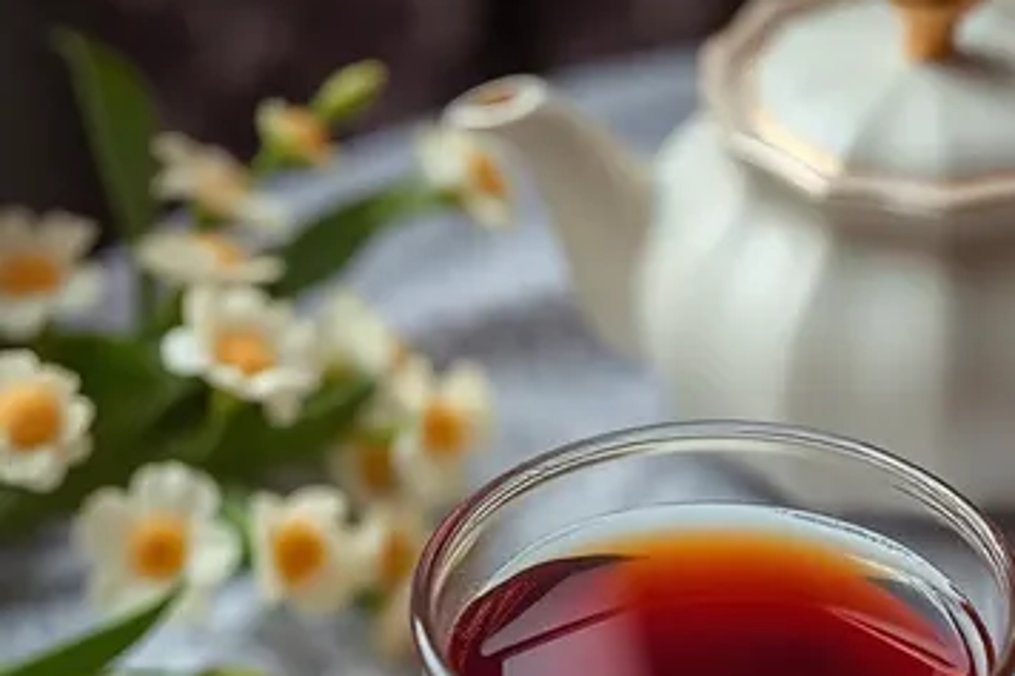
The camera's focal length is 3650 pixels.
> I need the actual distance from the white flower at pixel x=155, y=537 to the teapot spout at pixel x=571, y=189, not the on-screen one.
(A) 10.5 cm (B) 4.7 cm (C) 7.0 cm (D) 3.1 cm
A
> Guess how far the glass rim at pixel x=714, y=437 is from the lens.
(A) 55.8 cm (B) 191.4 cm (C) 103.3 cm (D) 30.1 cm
A
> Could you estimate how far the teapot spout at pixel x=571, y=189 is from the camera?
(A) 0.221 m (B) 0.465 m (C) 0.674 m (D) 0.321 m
C
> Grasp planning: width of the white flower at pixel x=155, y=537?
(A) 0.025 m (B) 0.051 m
A
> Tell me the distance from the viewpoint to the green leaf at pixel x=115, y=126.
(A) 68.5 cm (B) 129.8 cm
A
